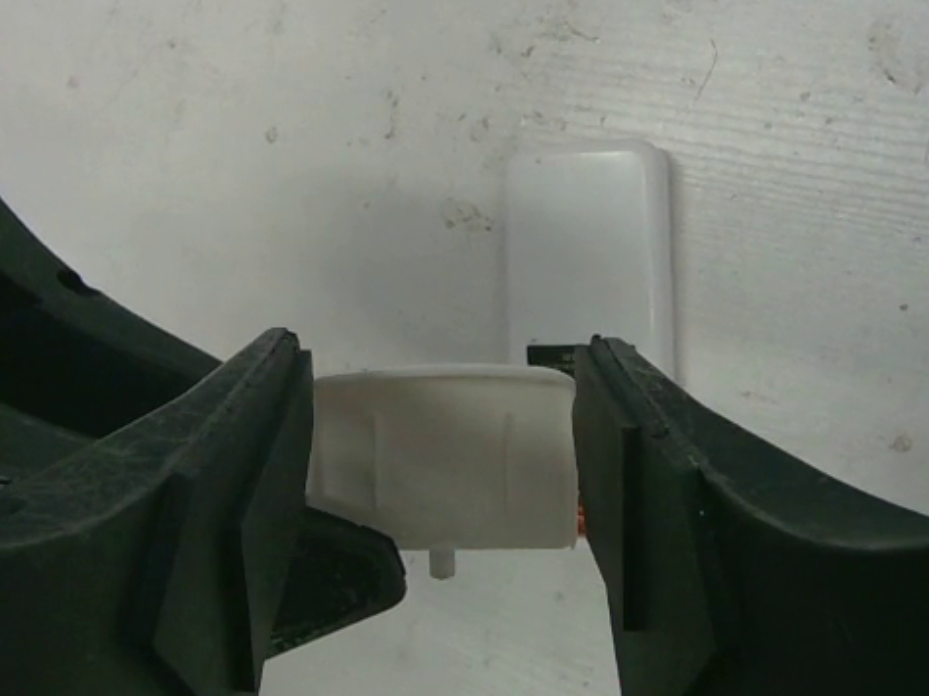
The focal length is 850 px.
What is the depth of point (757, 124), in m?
0.27
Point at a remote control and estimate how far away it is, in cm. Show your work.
Pixel: (590, 246)
Edges: (504, 258), (670, 254)
Span in the image = √((670 − 504)² + (258 − 254)²) = 166 px
Real span ≈ 5.5 cm
Distance = focal length × real span / span in the image = 850 × 5.5 / 166 = 28.2 cm
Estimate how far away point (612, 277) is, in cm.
26.8
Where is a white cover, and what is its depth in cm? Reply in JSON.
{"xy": [440, 461], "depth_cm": 14.9}
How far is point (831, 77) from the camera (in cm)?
25.5
